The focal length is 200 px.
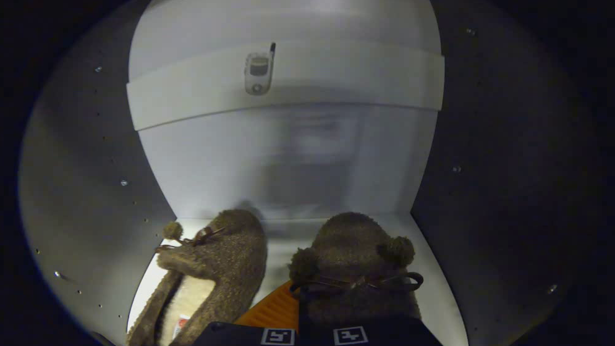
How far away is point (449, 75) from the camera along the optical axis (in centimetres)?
13.7

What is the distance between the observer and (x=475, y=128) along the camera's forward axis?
0.123 m

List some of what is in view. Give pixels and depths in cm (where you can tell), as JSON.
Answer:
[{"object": "dark bow", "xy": [356, 283]}, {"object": "white cabinet floor", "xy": [279, 239], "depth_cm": 21.9}, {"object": "shoe cabinet", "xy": [298, 162], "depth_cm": 20.7}]

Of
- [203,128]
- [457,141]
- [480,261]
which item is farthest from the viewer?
[203,128]

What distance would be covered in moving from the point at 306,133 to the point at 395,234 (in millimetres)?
167

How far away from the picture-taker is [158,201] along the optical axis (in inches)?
8.89

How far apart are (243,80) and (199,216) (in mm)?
221

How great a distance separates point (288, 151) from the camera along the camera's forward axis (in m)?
0.200

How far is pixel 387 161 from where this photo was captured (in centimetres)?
20.6

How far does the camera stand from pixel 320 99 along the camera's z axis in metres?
0.168

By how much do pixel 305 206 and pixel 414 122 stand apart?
16.6cm

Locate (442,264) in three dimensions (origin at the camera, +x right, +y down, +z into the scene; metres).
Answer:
(0.145, 0.110, 0.160)

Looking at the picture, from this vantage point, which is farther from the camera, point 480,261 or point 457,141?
point 457,141

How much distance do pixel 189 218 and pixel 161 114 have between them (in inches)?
7.17

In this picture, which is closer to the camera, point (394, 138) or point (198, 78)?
point (198, 78)

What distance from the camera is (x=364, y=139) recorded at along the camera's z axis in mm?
191

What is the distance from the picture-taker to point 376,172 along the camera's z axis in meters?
0.214

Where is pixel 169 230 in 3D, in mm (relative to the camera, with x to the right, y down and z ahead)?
(-133, 59, 153)
